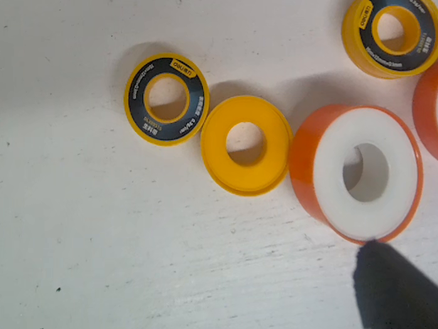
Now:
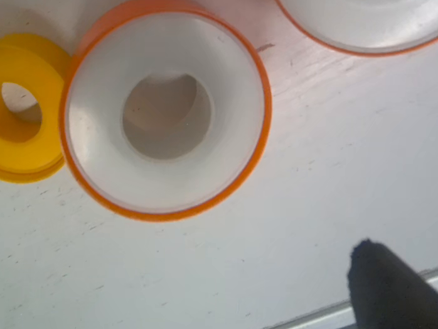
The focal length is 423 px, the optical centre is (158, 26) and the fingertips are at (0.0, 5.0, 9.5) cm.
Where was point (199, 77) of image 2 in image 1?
[388, 157]
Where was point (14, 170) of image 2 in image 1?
[230, 184]
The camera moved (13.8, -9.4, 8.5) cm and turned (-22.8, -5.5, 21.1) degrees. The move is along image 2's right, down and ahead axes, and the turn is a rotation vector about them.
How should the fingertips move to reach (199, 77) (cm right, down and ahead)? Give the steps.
Match in image 1: (388, 157)
Lens distortion: small
Corrected for the turn = (388, 157) rotated by (22.8, 5.5, -21.1) degrees = (445, -113)
Shift in x = 445 - 199 = 246 px
Pixels from centre = 445 - 158 = 287 px
Depth = (focal length · move right - pixels from centre · move ahead) / shift = (423 · 13.8 - 287 · 8.5) / 246 = (5837.4 - 2439.5) / 246 = 3397.9 / 246 = 13.8 cm
Right of the camera = (x - centre x) · depth / focal length = (199 - 158) · 13.8 / 423 = 1.3 cm
Down from the camera = (y - centre y) · depth / focal length = (77 - 26) · 13.8 / 423 = 1.7 cm
From the fingertips = (right, down, depth) - fingertips = (1.3, 1.7, 13.8) - (0.0, 5.0, 9.5) = (1.3, -3.3, 4.3) cm
Between the fingers? no
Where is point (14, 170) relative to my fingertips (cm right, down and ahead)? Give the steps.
Match in image 1: (230, 184)
Lens distortion: small
Corrected for the turn = (230, 184) rotated by (22.8, 5.5, -21.1) degrees = (288, -28)
Shift in x = 288 - 14 = 274 px
Pixels from centre = 288 - 158 = 130 px
Depth = (focal length · move right - pixels from centre · move ahead) / shift = (423 · 13.8 - 130 · 8.5) / 274 = (5837.4 - 1105) / 274 = 4732.4 / 274 = 17.3 cm
Right of the camera ≈ -5.9 cm
Down from the camera ≈ 5.5 cm
From the fingertips = (right, down, depth) - fingertips = (-5.9, 5.5, 17.3) - (0.0, 5.0, 9.5) = (-5.9, 0.5, 7.8) cm
Between the fingers? no
